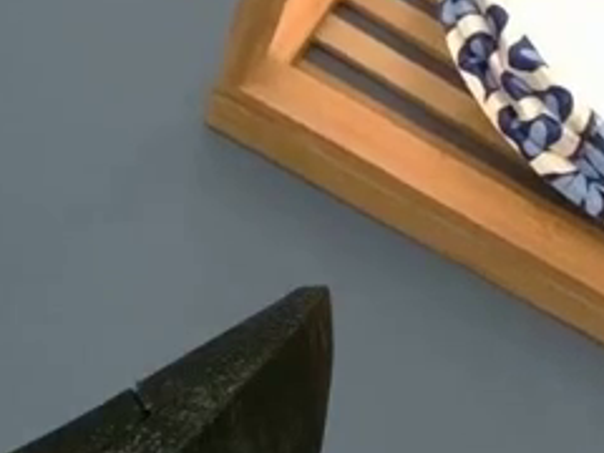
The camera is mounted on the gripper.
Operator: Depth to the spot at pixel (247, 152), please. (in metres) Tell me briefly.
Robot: Measured from the camera, the spot at pixel (247, 152) is 0.282 meters away.
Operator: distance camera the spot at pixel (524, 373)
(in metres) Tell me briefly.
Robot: The distance between the lens and the spot at pixel (524, 373) is 0.270 meters.
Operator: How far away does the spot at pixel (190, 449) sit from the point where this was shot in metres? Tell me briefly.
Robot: From the lens, the spot at pixel (190, 449) is about 0.069 meters away.
